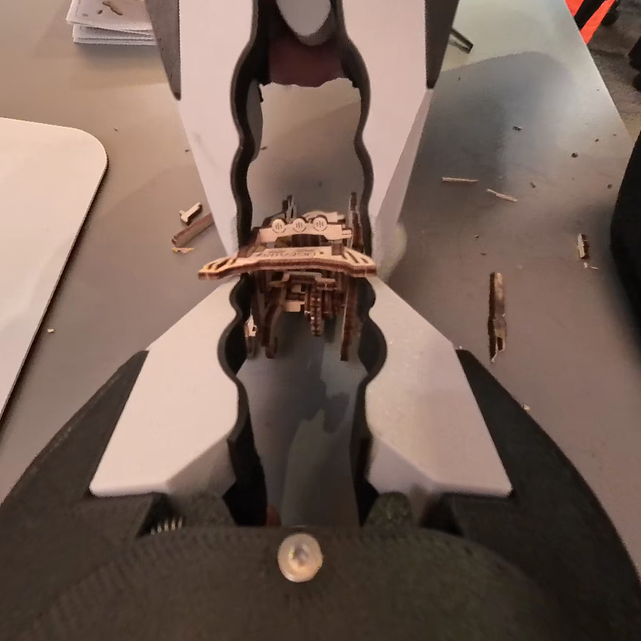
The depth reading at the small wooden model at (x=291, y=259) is 4.7 inches.
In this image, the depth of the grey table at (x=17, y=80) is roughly 8.9 inches.
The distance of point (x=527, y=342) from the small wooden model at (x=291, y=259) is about 6.2 inches.
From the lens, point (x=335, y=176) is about 9.3 inches away.
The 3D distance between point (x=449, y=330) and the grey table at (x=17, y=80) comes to 12.8 inches.
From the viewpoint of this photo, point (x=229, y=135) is 4.8 inches away.
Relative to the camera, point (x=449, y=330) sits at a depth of 8.0 inches.
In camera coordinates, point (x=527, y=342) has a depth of 8.2 inches.
